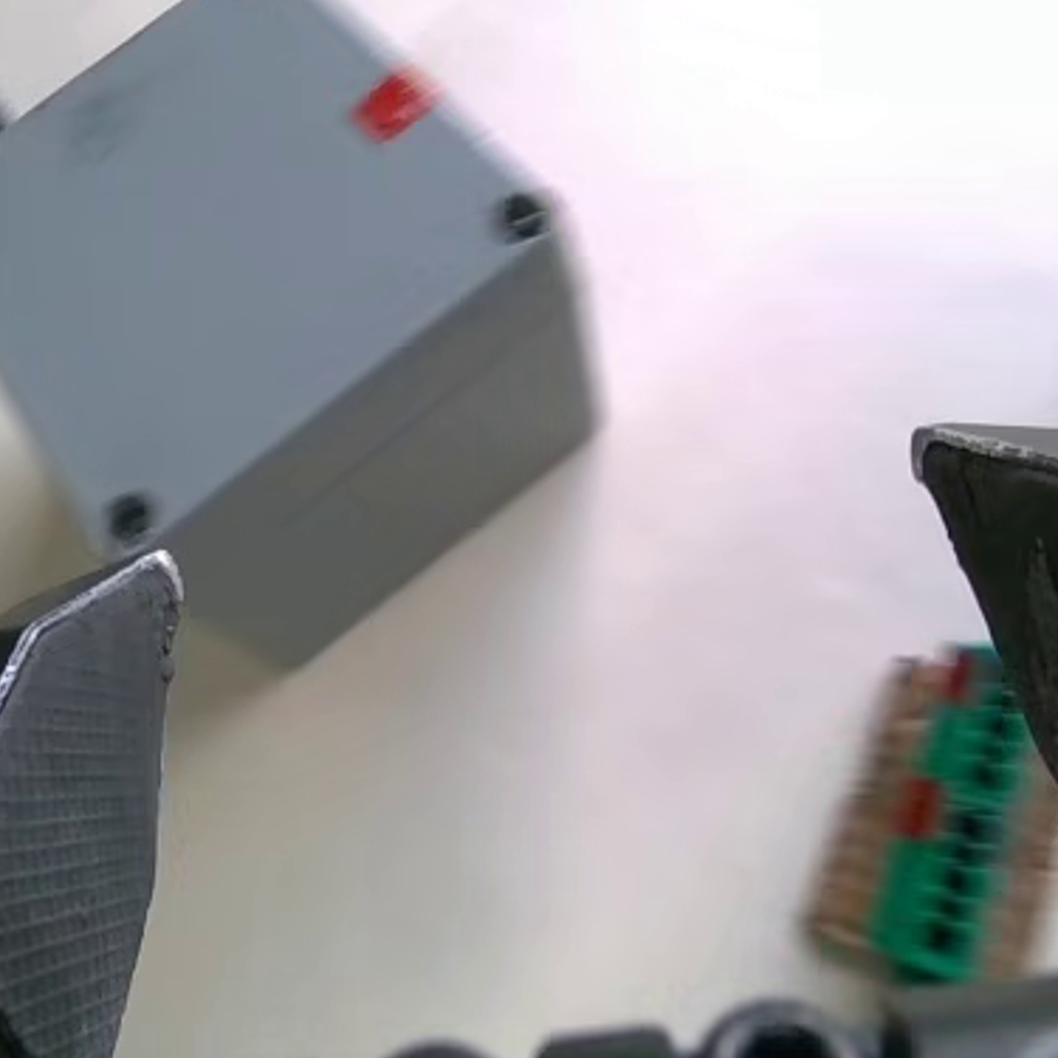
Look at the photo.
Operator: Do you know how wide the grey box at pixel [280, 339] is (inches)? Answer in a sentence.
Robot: The grey box at pixel [280, 339] is approximately 2.7 inches in width.
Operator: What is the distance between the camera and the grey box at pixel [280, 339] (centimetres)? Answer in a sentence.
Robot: The grey box at pixel [280, 339] has a depth from the camera of 13.8 centimetres.
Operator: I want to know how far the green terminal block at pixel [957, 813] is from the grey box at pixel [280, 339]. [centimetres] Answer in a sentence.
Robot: The distance of the green terminal block at pixel [957, 813] from the grey box at pixel [280, 339] is about 10.8 centimetres.
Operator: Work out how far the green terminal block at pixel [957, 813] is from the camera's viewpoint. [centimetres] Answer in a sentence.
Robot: The camera sees the green terminal block at pixel [957, 813] at a depth of 14.5 centimetres.
